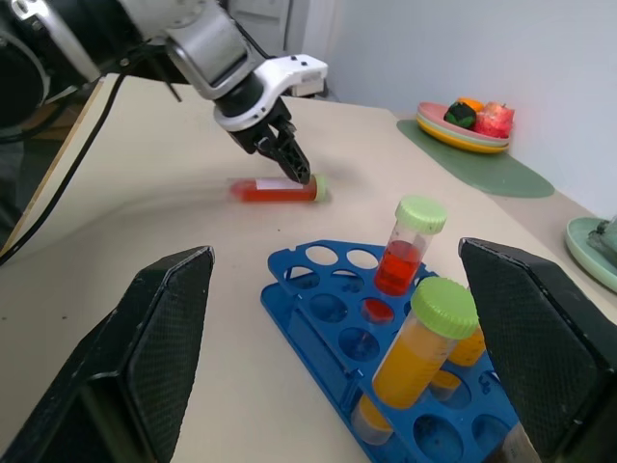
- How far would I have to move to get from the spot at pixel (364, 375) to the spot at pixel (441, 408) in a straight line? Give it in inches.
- 1.8 inches
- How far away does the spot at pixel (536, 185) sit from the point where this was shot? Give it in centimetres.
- 66.1 centimetres
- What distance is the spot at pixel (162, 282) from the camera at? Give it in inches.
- 2.9 inches
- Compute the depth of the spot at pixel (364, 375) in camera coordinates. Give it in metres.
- 0.228 metres
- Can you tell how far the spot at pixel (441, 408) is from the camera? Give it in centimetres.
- 21.9 centimetres
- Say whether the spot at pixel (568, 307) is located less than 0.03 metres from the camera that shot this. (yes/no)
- No
